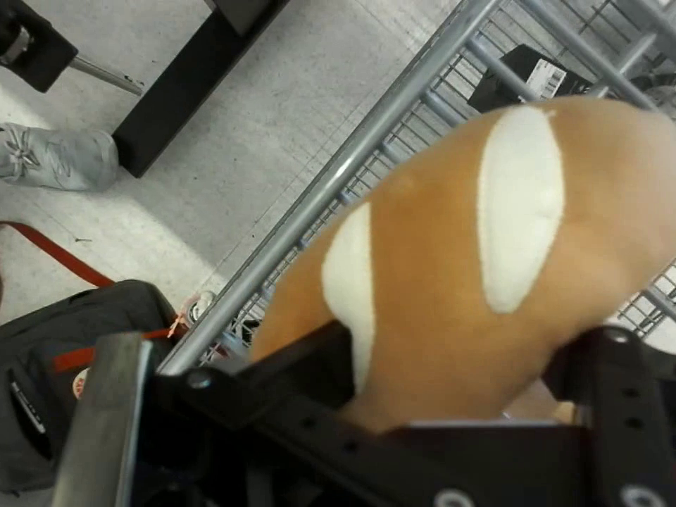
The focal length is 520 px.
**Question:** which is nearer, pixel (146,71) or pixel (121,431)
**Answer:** pixel (121,431)

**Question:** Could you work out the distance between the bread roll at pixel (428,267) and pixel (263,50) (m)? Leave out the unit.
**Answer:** 0.832

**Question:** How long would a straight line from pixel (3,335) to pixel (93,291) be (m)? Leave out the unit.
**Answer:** 0.149

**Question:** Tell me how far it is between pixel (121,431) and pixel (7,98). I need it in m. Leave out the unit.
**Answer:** 1.001

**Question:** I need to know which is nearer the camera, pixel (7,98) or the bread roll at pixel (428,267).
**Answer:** bread roll at pixel (428,267)

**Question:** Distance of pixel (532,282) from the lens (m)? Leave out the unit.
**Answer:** 0.123

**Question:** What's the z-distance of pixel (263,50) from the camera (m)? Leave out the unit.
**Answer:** 0.872

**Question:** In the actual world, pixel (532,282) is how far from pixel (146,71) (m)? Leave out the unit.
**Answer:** 0.900

